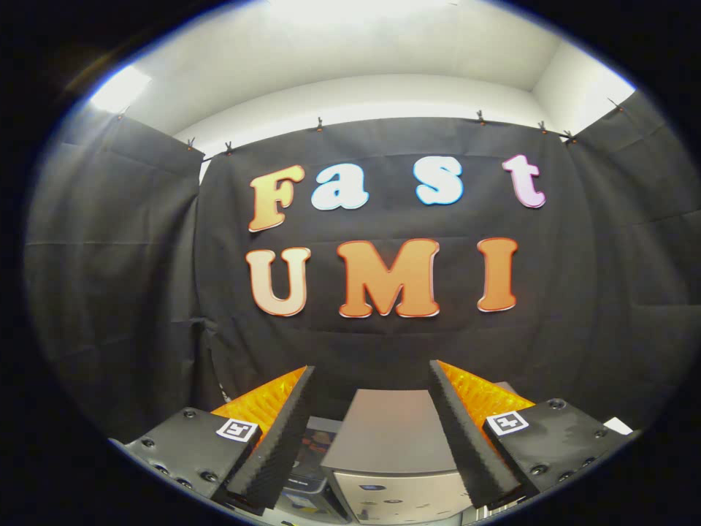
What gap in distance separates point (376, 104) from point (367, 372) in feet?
5.082

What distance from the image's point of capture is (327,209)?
945 millimetres

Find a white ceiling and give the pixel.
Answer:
[364,66]

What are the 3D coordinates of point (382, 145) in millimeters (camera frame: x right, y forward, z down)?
(133, 941, -600)

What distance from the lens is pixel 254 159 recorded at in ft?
3.632

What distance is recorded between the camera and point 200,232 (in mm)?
1016

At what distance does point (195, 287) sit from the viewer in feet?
3.150

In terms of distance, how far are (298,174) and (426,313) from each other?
0.866 meters

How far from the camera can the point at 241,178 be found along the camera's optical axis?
109.7cm

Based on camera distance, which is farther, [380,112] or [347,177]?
[380,112]

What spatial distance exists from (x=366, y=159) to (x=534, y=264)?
846 mm

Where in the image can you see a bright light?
(119, 88)

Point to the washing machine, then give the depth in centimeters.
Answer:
[393,438], 31.8 centimeters

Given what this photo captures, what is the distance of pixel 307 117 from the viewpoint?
44.70 inches

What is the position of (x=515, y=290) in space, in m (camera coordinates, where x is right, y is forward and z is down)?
(0.605, 0.729, 0.111)

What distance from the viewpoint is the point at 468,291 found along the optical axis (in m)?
0.773

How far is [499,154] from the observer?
2.675 feet

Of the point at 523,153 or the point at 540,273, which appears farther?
the point at 523,153

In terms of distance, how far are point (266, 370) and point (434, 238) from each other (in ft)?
3.277

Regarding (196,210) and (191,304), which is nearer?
(191,304)
